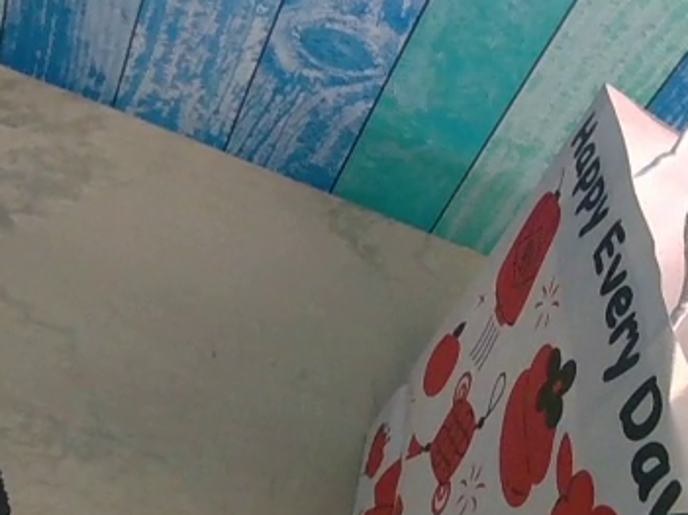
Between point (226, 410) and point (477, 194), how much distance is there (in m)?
0.30

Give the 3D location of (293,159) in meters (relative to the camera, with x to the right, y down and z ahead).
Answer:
(-0.042, -0.081, 0.635)

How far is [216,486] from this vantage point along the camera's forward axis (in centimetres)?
41.2

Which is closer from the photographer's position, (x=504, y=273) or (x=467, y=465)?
(x=467, y=465)

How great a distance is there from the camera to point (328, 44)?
570mm

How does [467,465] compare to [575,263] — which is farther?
[467,465]

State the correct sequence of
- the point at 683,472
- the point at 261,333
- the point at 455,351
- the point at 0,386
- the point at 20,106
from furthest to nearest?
1. the point at 20,106
2. the point at 261,333
3. the point at 0,386
4. the point at 455,351
5. the point at 683,472

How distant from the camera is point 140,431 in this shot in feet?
1.37

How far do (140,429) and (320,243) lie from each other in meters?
0.21

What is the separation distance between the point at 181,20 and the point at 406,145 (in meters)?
0.20

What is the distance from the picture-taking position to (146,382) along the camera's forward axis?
43.9 centimetres

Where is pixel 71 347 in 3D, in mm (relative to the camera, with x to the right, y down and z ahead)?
(-154, 51, 436)

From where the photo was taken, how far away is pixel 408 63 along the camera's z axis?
1.887 feet

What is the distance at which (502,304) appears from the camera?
0.33 meters

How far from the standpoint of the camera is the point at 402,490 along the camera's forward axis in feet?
1.21

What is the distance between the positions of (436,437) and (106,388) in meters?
0.19

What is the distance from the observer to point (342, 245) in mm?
591

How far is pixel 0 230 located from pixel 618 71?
1.456 feet

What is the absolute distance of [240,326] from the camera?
19.51 inches

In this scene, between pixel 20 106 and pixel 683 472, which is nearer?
pixel 683 472

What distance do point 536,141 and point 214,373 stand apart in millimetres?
317

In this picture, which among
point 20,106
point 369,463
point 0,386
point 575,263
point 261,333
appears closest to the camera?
point 575,263

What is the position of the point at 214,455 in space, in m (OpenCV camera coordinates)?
(-0.071, 0.108, 0.424)
